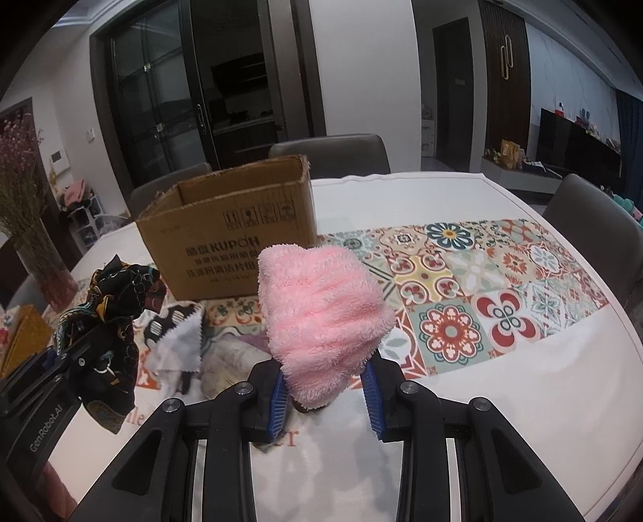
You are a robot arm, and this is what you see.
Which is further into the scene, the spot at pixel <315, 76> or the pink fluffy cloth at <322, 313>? the spot at pixel <315, 76>
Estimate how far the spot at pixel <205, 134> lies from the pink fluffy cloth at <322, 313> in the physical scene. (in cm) 167.4 centimeters
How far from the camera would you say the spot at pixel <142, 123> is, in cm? 112.4 centimeters
